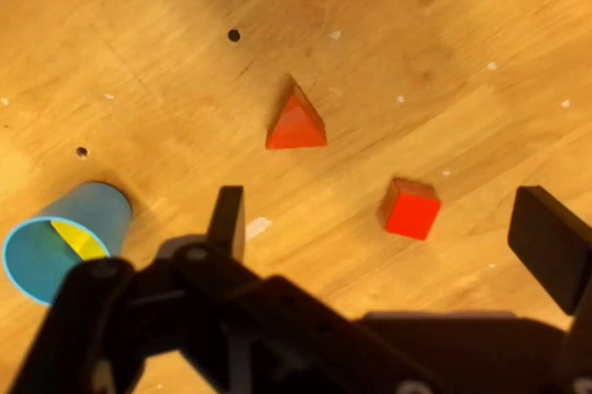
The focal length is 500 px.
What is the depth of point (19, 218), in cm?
45.6
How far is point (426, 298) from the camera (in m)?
0.490
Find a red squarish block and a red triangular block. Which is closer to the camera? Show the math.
Red squarish block: pixel (413, 215), depth ≈ 42.3 cm
Red triangular block: pixel (296, 125), depth ≈ 38.1 cm
Compare the depths: 38.1 < 42.3
Closer: red triangular block
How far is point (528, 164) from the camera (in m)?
0.438
